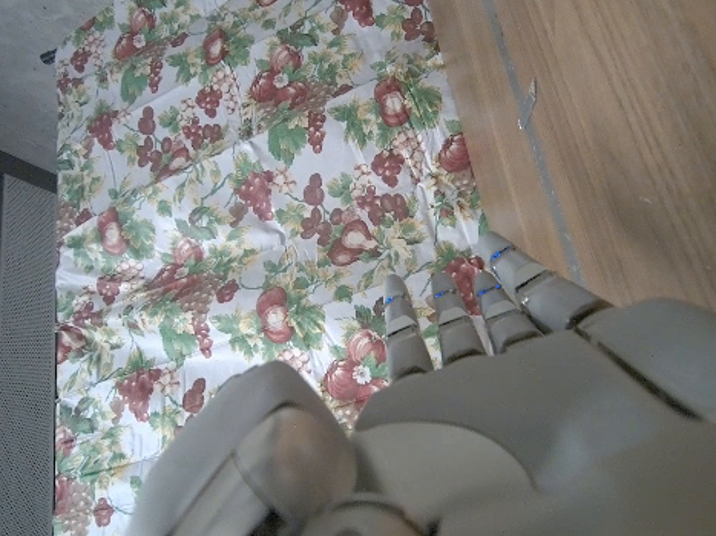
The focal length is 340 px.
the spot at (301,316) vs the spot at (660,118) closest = the spot at (660,118)
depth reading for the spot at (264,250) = 0.660 meters
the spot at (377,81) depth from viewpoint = 0.645 meters
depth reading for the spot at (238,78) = 0.734 meters
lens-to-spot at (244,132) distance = 0.693 meters
